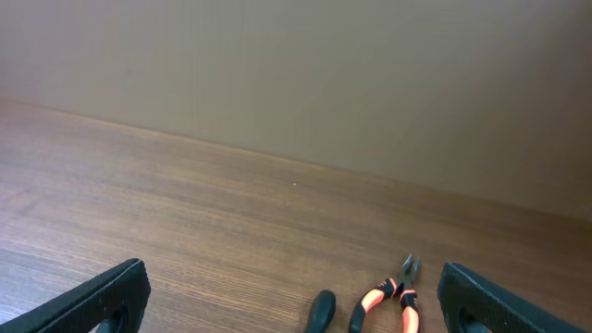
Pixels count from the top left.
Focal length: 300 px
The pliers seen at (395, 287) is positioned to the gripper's right.
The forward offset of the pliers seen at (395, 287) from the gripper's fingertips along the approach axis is 0.178 metres.
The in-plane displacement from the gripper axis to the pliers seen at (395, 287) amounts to 0.114 metres right and 0.193 metres down.
